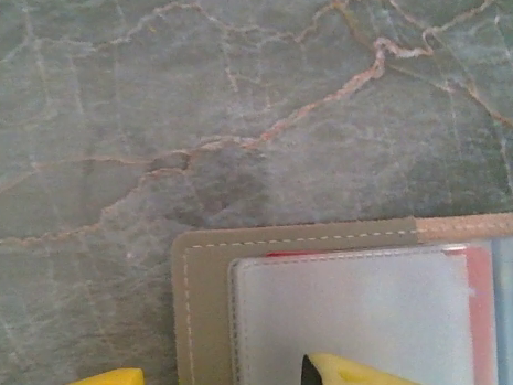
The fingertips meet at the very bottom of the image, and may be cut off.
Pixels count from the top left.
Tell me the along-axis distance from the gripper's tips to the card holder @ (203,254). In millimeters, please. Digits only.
23
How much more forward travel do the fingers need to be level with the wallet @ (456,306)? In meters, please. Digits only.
0.014
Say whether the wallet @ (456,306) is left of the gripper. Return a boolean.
false
